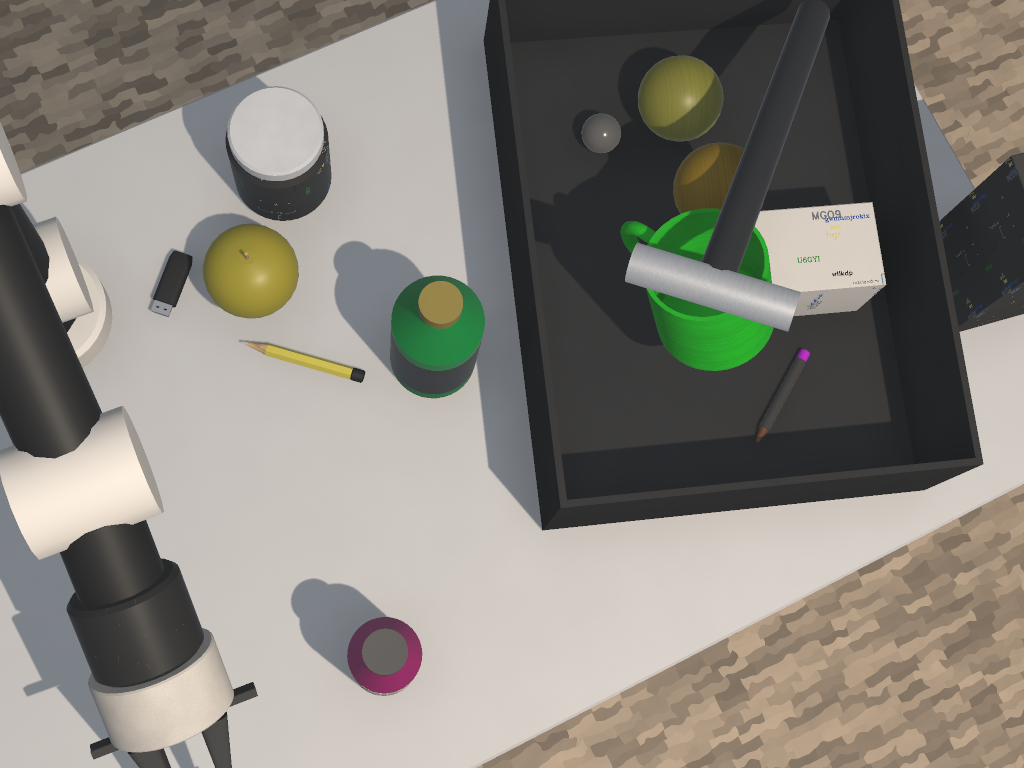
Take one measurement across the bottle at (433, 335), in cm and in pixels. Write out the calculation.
Physical span ≈ 6.3 cm
Endpoints: (391, 334), (481, 338)
Span in the image = √((481 − 391)² + (338 − 334)²) = 90 px
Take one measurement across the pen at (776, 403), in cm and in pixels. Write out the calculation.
Physical span ≈ 8.7 cm
Endpoints: (754, 446), (806, 350)
Span in the image = √((806 − 754)² + (446 − 350)²) = 109 px
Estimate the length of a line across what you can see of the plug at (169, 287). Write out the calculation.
Physical span ≈ 5.0 cm
Endpoints: (160, 313), (183, 253)
Span in the image = √((183 − 160)² + (313 − 253)²) = 64 px
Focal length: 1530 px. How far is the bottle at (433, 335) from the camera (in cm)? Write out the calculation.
Depth = focal length × physical span / span in the image = 1530 × 6.3 / 90 = 107.1 cm
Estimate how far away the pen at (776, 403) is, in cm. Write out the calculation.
Depth = focal length × physical span / span in the image = 1530 × 8.7 / 109 = 122.1 cm
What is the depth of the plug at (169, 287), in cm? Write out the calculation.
Depth = focal length × physical span / span in the image = 1530 × 5.0 / 64 = 119.5 cm
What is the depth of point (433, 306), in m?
1.029
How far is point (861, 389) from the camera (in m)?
1.200
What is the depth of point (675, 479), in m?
1.171
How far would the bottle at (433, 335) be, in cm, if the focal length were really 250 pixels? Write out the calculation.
Depth = focal length × physical span / span in the image = 250 × 6.3 / 90 = 17.5 cm
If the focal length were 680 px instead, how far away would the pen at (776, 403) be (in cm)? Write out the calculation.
Depth = focal length × physical span / span in the image = 680 × 8.7 / 109 = 54.3 cm
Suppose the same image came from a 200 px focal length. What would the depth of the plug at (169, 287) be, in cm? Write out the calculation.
Depth = focal length × physical span / span in the image = 200 × 5.0 / 64 = 15.6 cm
